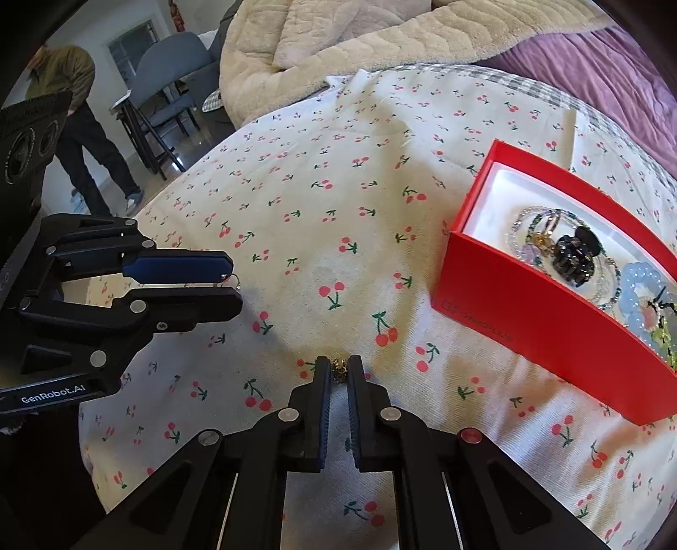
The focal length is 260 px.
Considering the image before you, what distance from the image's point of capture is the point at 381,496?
0.292 feet

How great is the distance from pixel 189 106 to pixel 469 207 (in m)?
1.387

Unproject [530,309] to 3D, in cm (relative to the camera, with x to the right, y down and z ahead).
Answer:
(7.4, 0.5, 8.1)

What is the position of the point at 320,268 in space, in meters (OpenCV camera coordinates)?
(-0.011, -0.017, 0.153)

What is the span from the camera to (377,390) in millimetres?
95

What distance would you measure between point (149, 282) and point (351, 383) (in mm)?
111

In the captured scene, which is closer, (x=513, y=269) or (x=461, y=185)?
(x=513, y=269)

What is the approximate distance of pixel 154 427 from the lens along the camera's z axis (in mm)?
117

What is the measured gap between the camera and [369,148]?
0.688 ft

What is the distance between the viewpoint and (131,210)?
3.897ft

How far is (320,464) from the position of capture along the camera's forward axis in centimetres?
6.6

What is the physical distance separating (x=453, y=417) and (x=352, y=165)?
0.196m

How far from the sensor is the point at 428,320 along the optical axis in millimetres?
125

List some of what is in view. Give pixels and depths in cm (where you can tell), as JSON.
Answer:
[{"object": "blue bead bracelet", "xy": [645, 291]}, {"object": "red box", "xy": [546, 305], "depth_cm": 7.4}, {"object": "chair", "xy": [160, 65]}, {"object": "black hair clip", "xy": [575, 256]}, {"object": "person", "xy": [80, 140]}]

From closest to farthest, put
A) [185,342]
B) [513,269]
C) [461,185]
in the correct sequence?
[513,269] < [185,342] < [461,185]

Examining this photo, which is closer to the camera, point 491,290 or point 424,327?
point 491,290

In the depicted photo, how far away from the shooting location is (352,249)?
15.4cm

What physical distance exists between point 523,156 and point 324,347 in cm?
15.6
